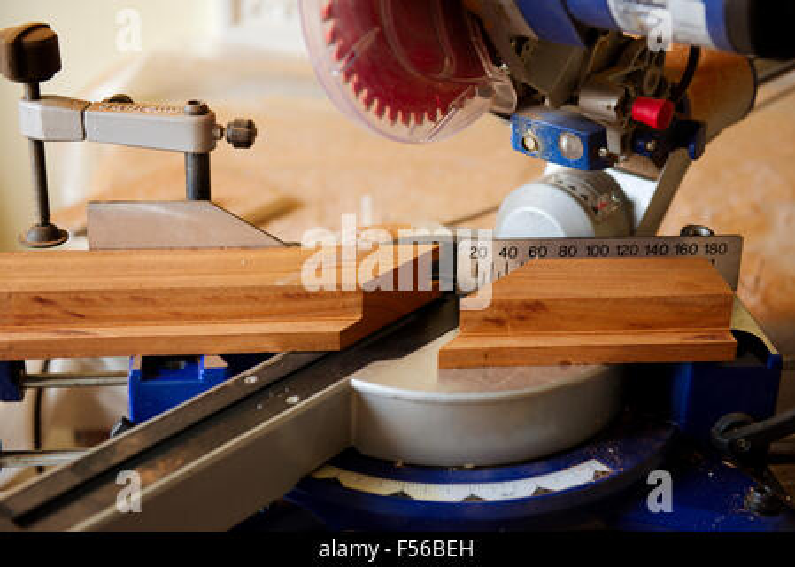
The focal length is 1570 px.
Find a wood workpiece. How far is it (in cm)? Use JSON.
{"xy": [599, 316], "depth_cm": 98.4}
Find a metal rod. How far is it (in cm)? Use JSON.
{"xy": [38, 165], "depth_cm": 100.5}
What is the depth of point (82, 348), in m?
0.954
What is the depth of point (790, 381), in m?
1.319
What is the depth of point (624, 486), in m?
0.952
